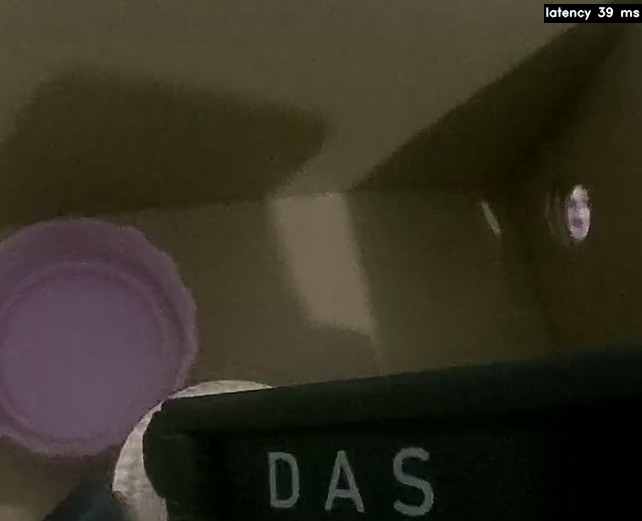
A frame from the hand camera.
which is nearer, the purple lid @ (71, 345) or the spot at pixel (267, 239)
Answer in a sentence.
The purple lid @ (71, 345) is nearer the lens.
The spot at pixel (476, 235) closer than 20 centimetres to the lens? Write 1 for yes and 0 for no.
0
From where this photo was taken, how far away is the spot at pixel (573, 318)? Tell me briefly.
22.5 centimetres or so.
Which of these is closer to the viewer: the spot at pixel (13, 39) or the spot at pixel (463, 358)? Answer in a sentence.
The spot at pixel (13, 39) is closer.
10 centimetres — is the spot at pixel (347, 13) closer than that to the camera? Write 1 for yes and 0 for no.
0
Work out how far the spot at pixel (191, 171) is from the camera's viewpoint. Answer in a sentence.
I'd say 21.8 centimetres.
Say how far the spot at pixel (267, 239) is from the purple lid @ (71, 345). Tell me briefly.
roughly 7.4 centimetres
